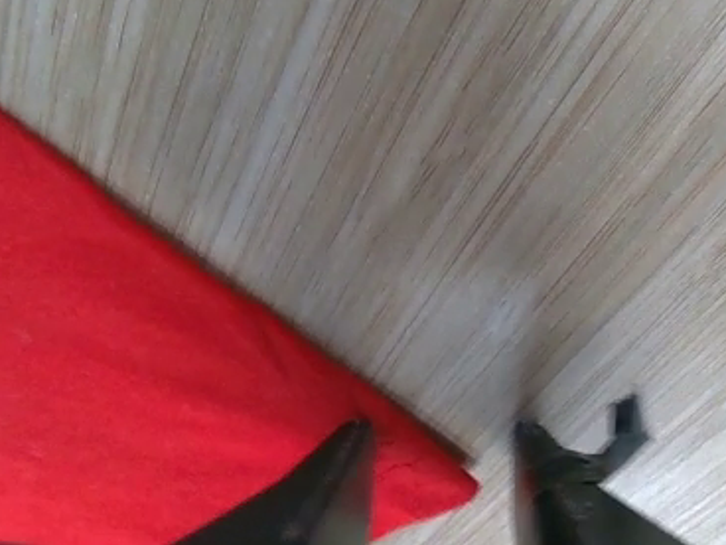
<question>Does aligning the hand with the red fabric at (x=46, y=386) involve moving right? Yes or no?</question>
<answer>No</answer>
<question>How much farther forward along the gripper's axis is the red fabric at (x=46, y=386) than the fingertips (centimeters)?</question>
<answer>1.0cm</answer>
